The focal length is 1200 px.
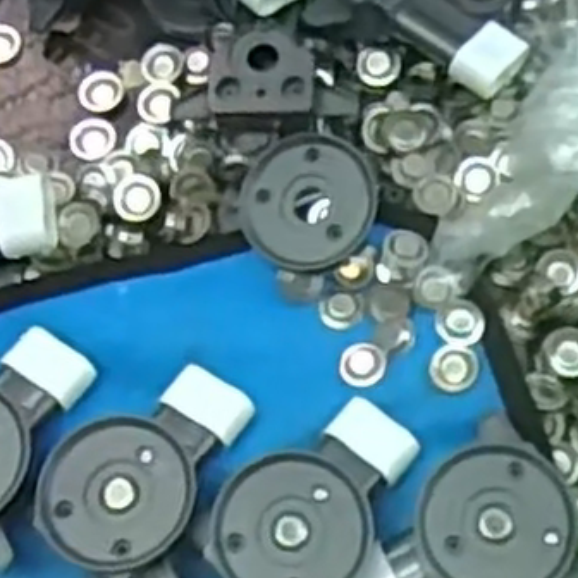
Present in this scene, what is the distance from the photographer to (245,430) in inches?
13.99

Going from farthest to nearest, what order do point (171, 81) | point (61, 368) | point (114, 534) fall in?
point (171, 81) > point (61, 368) > point (114, 534)

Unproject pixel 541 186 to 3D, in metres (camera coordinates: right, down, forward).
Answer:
(0.073, -0.030, 0.346)

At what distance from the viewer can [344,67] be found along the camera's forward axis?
0.395 metres

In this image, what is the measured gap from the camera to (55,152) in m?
0.401

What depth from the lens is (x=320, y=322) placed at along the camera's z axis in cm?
37.7

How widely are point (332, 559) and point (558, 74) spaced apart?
0.162 m

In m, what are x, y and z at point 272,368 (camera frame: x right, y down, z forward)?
(-0.005, 0.024, 0.369)

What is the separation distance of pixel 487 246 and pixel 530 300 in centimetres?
2.5

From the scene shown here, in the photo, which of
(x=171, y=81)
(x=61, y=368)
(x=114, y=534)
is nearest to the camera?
(x=114, y=534)

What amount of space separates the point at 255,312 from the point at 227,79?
0.073 meters

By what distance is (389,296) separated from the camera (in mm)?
373

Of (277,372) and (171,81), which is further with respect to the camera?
(171,81)

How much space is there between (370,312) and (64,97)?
132 millimetres

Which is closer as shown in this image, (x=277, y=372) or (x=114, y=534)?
(x=114, y=534)

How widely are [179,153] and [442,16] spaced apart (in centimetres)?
9.7

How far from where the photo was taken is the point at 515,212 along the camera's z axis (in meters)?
0.346

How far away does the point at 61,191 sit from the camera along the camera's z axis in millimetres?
391

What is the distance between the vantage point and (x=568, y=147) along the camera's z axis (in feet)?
1.123

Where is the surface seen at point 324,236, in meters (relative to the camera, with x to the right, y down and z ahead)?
(0.011, -0.016, 0.374)

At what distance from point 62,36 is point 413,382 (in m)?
0.175

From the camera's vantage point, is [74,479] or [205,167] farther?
[205,167]

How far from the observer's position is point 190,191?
15.23 inches
